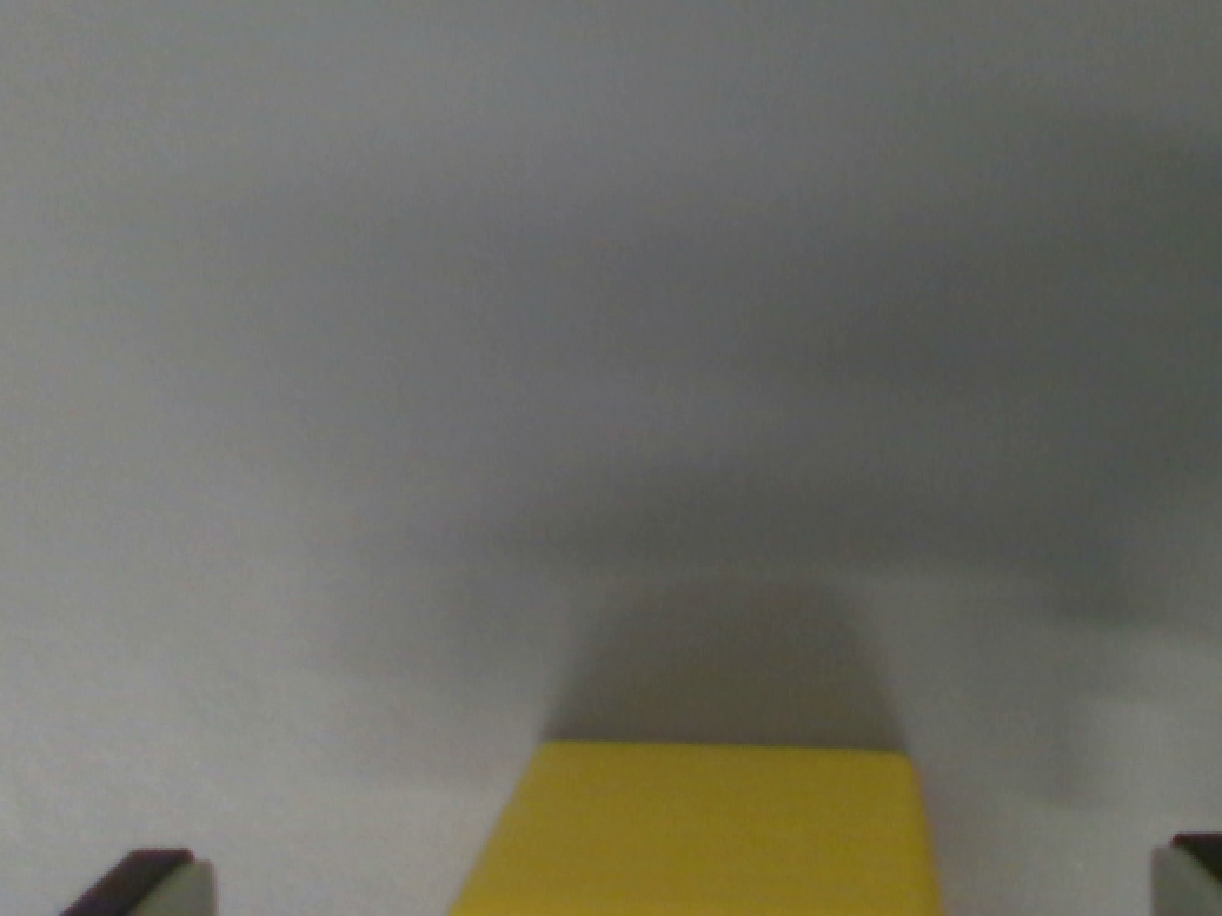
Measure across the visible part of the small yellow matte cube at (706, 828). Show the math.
Actual size: about 4.5 cm
Opposite edges: (495, 828), (926, 828)
Size in pixels = 926 - 495 = 431 px
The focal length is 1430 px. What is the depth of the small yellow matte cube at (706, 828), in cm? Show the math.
Depth = focal length * actual size / size in pixels = 1430 * 4.5 / 431 = 14.9 cm
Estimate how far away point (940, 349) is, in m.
0.17
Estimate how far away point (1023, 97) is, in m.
0.16
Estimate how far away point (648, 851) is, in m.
0.14
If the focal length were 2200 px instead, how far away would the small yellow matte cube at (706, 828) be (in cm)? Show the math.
Depth = focal length * actual size / size in pixels = 2200 * 4.5 / 431 = 23.0 cm
